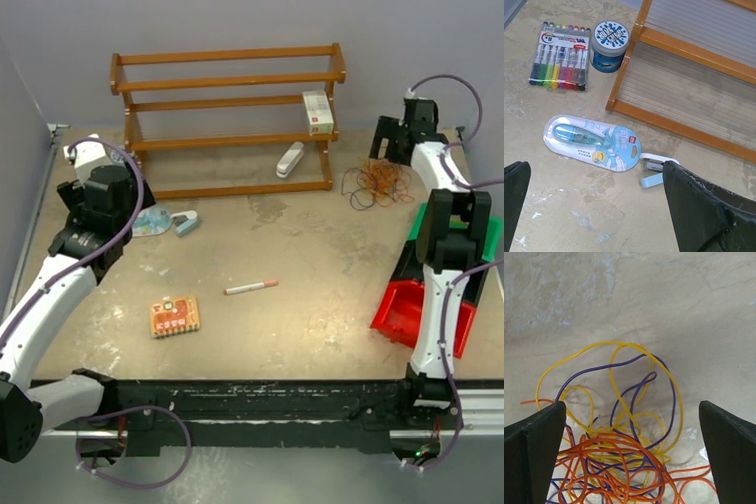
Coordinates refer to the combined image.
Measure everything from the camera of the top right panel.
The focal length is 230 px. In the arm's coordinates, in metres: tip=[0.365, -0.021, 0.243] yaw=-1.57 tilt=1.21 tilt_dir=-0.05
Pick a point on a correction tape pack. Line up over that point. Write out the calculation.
Correction tape pack: pixel (591, 142)
Spot straight below the gripper: (581, 196)
Gap right in the image: about 0.012 m
Gap up in the image: about 0.083 m
Image right, in the arm's axes = (cos(yaw), sin(yaw)) = (cos(-1.57), sin(-1.57)) = (0.001, -1.000)
Image up, in the arm's axes = (-sin(yaw), cos(yaw)) = (1.000, 0.001)
Move = gap right * image right + gap up * image up = 0.012 * (0.001, -1.000) + 0.083 * (1.000, 0.001) = (0.083, -0.012) m
Goal = tip + move = (0.365, -0.021) + (0.083, -0.012) = (0.448, -0.033) m
Length of the move = sqrt(0.083^2 + (-0.012)^2) = 0.084 m
Already lined up (within 0.02 m)? 0.084 >= 0.02, so no
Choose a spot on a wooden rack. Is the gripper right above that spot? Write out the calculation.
Wooden rack: pixel (717, 68)
Spot straight below the gripper: (581, 196)
Gap right in the image: about 0.158 m
Gap up in the image: about 0.143 m
Image right, in the arm's axes = (cos(yaw), sin(yaw)) = (cos(-1.57), sin(-1.57)) = (0.001, -1.000)
Image up, in the arm's axes = (-sin(yaw), cos(yaw)) = (1.000, 0.001)
Move = gap right * image right + gap up * image up = 0.158 * (0.001, -1.000) + 0.143 * (1.000, 0.001) = (0.143, -0.158) m
Goal = tip + move = (0.365, -0.021) + (0.143, -0.158) = (0.508, -0.179) m
Length of the move = sqrt(0.143^2 + (-0.158)^2) = 0.213 m
Lined up (within 0.02 m)? 0.213 >= 0.02, so no
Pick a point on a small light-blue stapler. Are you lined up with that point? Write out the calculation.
Small light-blue stapler: pixel (652, 181)
Spot straight below the gripper: (581, 196)
Gap right in the image: about 0.110 m
Gap up in the image: about 0.022 m
Image right, in the arm's axes = (cos(yaw), sin(yaw)) = (cos(-1.57), sin(-1.57)) = (0.001, -1.000)
Image up, in the arm's axes = (-sin(yaw), cos(yaw)) = (1.000, 0.001)
Move = gap right * image right + gap up * image up = 0.110 * (0.001, -1.000) + 0.022 * (1.000, 0.001) = (0.022, -0.110) m
Goal = tip + move = (0.365, -0.021) + (0.022, -0.110) = (0.387, -0.131) m
Length of the move = sqrt(0.022^2 + (-0.110)^2) = 0.112 m
Lined up (within 0.02 m)? 0.112 >= 0.02, so no
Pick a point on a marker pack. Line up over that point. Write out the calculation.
Marker pack: pixel (558, 56)
Spot straight below the gripper: (581, 196)
Gap right in the image: about -0.053 m
Gap up in the image: about 0.246 m
Image right, in the arm's axes = (cos(yaw), sin(yaw)) = (cos(-1.57), sin(-1.57)) = (0.001, -1.000)
Image up, in the arm's axes = (-sin(yaw), cos(yaw)) = (1.000, 0.001)
Move = gap right * image right + gap up * image up = -0.053 * (0.001, -1.000) + 0.246 * (1.000, 0.001) = (0.246, 0.053) m
Goal = tip + move = (0.365, -0.021) + (0.246, 0.053) = (0.611, 0.032) m
Length of the move = sqrt(0.246^2 + 0.053^2) = 0.252 m
Already lined up (within 0.02 m)? 0.252 >= 0.02, so no
